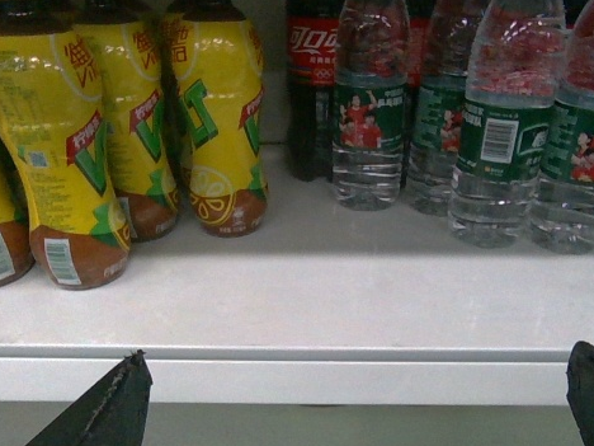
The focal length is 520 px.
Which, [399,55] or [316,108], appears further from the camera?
[316,108]

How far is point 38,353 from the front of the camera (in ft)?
1.052

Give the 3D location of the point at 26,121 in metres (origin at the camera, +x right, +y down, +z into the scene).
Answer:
(-0.160, -0.060, 0.309)

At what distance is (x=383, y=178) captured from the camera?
18.71 inches

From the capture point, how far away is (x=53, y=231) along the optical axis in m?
0.345

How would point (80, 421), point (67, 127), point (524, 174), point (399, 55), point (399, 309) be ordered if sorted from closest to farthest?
point (80, 421), point (67, 127), point (399, 309), point (524, 174), point (399, 55)

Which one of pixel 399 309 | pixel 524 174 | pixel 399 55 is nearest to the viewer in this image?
pixel 399 309

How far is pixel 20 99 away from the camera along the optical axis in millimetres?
303

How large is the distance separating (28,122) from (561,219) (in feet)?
1.261

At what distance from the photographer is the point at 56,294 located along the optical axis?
367 mm

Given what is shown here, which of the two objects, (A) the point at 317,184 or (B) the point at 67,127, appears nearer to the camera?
(B) the point at 67,127

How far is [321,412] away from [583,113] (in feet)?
1.355

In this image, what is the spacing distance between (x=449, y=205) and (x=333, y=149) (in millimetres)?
120

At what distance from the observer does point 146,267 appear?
1.311ft

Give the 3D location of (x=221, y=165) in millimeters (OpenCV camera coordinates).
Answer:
(-60, -45, 409)

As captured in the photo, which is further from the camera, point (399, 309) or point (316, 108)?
point (316, 108)

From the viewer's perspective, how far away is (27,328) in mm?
333

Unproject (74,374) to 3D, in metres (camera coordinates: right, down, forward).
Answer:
(-0.138, 0.094, 0.313)

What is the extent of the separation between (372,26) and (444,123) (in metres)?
0.100

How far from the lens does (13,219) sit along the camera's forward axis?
0.368 metres

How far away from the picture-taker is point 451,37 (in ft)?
1.353

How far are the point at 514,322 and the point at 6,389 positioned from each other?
13.04 inches

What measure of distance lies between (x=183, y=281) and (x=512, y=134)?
0.265m
